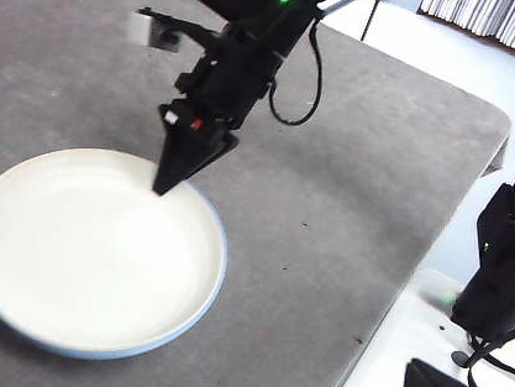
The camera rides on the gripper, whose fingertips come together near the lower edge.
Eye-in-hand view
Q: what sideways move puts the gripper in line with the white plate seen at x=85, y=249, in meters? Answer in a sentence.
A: The lateral move that lines the hand up with the white plate seen at x=85, y=249 is 0.106 m to the left.
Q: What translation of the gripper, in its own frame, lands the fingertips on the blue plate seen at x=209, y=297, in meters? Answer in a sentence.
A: Move 0.007 m to the right, 0.148 m down and 0.343 m forward.
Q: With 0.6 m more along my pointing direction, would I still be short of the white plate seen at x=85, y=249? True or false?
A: False
